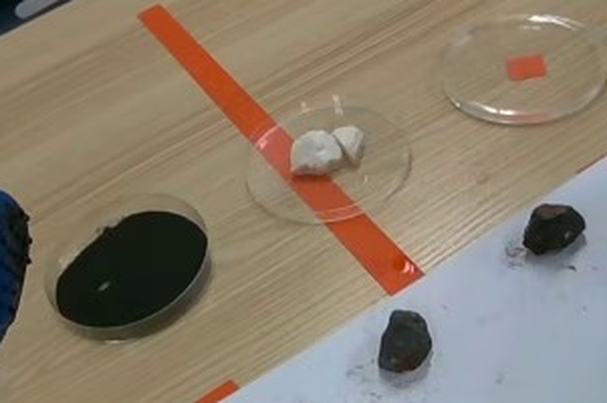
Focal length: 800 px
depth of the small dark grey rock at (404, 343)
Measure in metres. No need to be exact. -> 0.34
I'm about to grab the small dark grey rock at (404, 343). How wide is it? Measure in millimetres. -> 22
